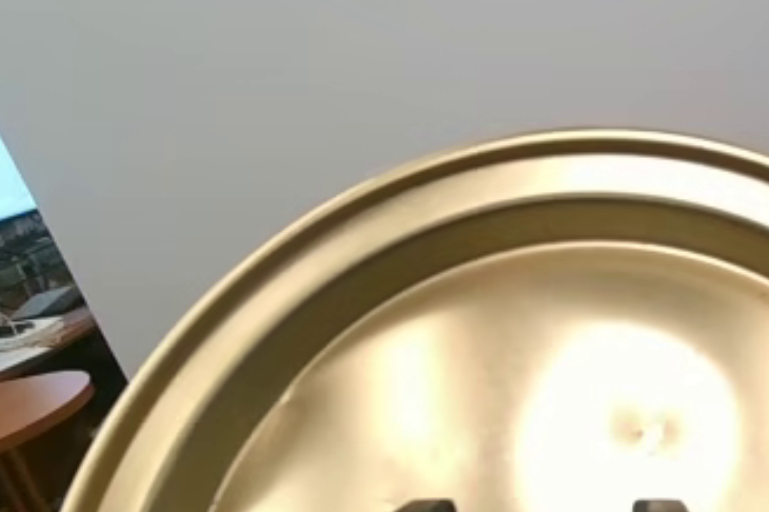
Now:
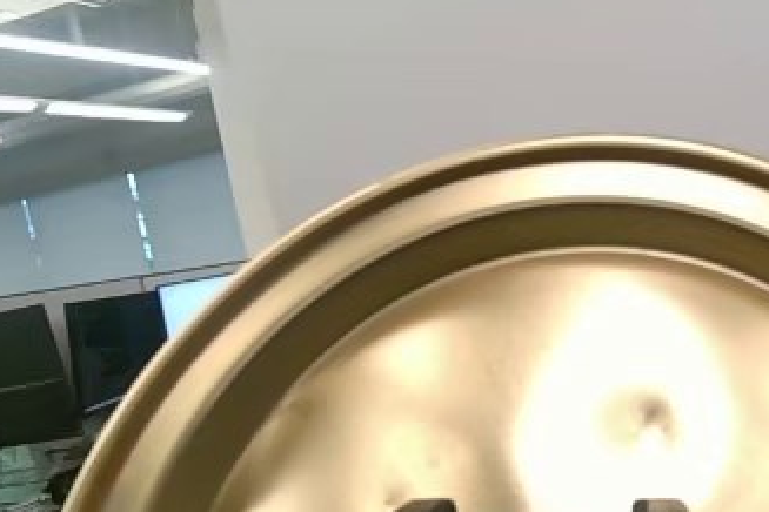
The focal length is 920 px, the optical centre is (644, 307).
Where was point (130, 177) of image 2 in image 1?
out of view
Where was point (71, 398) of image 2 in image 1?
out of view
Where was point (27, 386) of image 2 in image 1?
out of view
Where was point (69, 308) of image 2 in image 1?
out of view
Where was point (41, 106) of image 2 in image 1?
out of view
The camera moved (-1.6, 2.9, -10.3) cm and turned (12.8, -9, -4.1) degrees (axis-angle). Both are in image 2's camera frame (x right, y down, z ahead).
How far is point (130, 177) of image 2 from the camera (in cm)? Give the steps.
Match in image 1: out of view, so can't triangulate
Depth by eye ≈ 381.1 cm
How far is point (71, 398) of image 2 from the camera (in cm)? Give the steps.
Match in image 1: out of view, so can't triangulate
Depth by eye ≈ 243.6 cm
